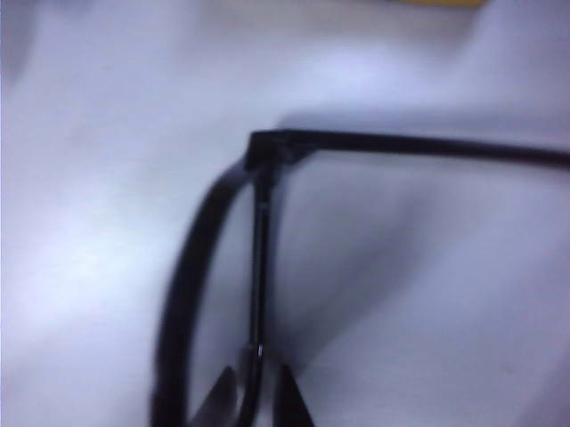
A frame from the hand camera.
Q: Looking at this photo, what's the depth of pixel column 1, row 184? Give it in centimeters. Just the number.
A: 10.6
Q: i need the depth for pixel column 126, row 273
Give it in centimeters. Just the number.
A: 10.6
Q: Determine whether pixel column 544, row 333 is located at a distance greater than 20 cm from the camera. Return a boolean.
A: False
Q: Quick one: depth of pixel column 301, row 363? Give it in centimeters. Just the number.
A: 10.2
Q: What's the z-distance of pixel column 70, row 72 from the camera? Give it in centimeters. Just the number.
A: 9.5
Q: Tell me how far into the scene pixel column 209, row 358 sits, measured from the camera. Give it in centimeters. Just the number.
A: 10.3
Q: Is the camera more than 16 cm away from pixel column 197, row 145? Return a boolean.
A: False
